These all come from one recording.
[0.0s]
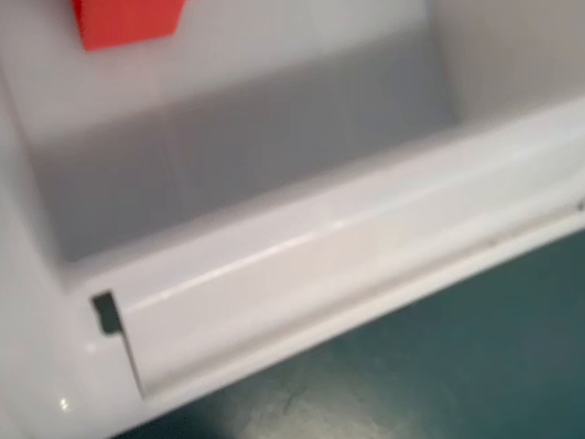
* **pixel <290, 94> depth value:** 11cm.
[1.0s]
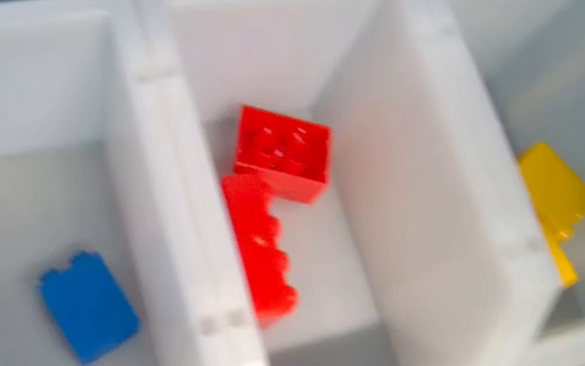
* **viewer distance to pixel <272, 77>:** 26cm.
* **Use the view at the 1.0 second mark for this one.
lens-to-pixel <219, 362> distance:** 15cm.
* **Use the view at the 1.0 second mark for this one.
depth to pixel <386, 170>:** 25cm.
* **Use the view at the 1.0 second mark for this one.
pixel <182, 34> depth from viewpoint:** 21cm.
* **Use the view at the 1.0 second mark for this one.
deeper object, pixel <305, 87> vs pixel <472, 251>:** Pixel <305, 87>.
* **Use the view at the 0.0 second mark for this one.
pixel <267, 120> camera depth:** 11cm.
